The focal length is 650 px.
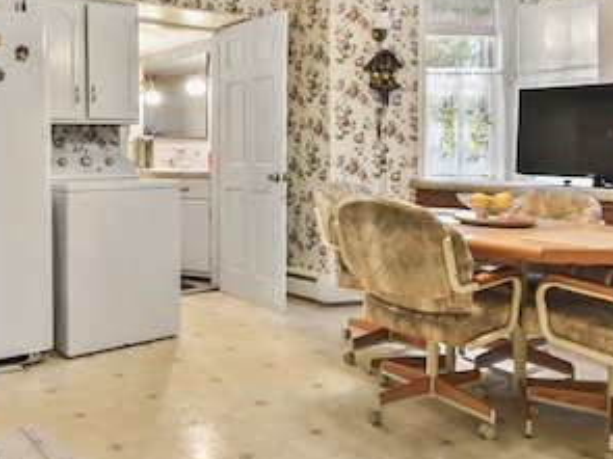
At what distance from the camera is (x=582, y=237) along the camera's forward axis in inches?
109

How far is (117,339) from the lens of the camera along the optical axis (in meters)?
3.65

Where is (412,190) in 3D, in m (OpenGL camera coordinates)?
(0.79, 0.32, -5.05)

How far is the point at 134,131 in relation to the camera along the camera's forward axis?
665cm

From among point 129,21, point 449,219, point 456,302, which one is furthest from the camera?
point 129,21

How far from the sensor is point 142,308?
147 inches

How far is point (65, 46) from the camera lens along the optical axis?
3.73 meters

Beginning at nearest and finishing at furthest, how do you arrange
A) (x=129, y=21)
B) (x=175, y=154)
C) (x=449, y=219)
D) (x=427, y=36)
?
(x=449, y=219) → (x=129, y=21) → (x=427, y=36) → (x=175, y=154)

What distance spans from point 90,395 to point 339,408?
1.12 meters

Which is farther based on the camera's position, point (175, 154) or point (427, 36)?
point (175, 154)

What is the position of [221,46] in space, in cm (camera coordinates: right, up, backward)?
(-66, 141, -485)

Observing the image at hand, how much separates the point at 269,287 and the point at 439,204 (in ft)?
4.74

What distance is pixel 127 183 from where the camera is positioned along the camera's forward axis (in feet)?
12.0

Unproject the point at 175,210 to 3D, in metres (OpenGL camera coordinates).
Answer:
(-0.78, 0.12, -3.83)

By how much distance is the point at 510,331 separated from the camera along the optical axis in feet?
9.26

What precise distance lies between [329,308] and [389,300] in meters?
1.97

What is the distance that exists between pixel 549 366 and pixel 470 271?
1004mm

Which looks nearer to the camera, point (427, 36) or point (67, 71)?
point (67, 71)

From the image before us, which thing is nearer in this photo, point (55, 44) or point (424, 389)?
point (424, 389)

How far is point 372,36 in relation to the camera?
186 inches

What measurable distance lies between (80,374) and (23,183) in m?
1.01

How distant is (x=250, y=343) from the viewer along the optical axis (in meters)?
3.82

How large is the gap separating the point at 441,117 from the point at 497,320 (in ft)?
8.65
